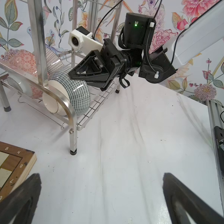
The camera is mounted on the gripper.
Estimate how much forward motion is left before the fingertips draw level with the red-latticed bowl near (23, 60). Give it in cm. about 23.0 cm
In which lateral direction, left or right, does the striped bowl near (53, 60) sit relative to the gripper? left
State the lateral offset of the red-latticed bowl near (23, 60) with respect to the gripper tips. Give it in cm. 16.7 cm left
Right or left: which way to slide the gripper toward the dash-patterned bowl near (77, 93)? left
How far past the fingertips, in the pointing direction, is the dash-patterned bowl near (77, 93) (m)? about 0.182 m
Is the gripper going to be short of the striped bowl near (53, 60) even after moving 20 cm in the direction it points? yes
